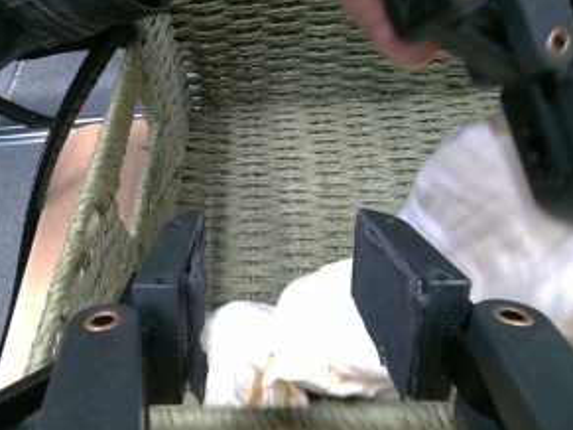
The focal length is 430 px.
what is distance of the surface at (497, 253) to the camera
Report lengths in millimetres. 131
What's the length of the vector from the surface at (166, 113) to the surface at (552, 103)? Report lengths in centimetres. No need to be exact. 22
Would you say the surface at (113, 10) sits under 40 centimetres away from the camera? yes
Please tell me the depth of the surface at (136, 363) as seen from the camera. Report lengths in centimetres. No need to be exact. 6
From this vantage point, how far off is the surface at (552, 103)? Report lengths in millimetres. 101
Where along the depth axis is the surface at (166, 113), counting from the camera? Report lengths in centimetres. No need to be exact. 26
